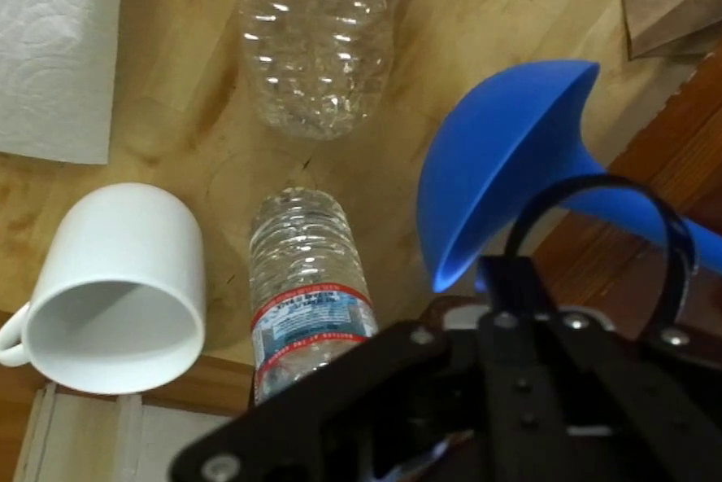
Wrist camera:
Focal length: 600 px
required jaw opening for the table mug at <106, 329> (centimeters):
9
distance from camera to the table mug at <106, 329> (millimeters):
334
